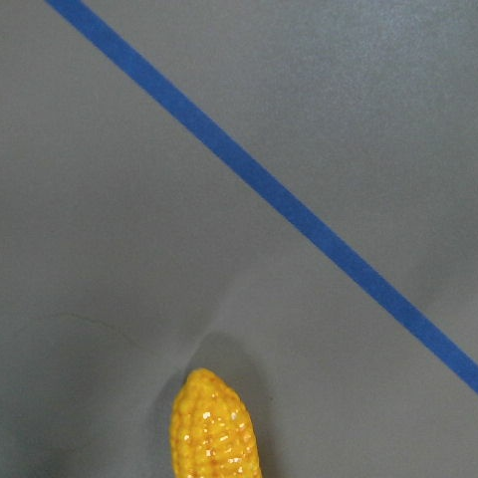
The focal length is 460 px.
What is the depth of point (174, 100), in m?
0.196
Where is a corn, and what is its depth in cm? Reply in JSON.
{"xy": [213, 443], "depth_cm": 18.2}
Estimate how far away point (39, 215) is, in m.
0.199
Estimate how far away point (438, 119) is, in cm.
20.2
